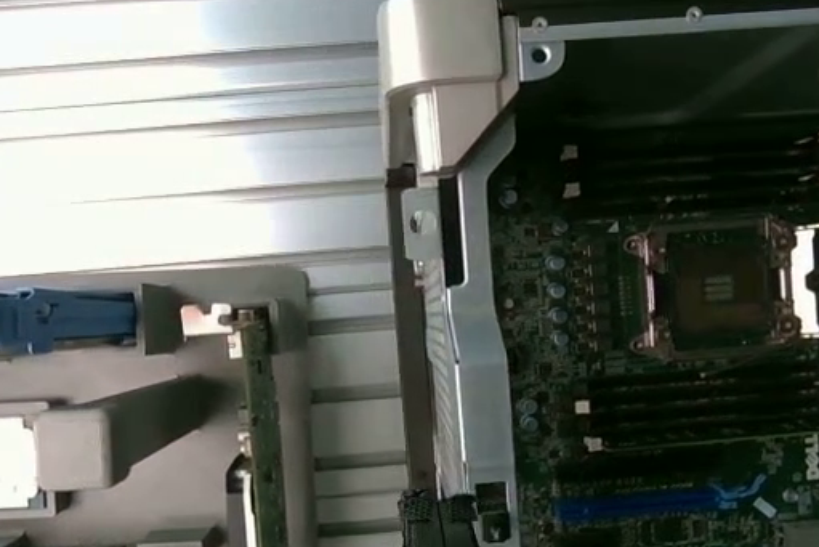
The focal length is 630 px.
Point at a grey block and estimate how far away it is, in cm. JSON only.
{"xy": [92, 441], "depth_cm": 22.3}
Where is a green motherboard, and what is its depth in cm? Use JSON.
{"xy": [704, 283], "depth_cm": 35.0}
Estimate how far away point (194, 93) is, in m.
0.365
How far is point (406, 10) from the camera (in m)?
0.200
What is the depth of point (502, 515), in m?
0.203
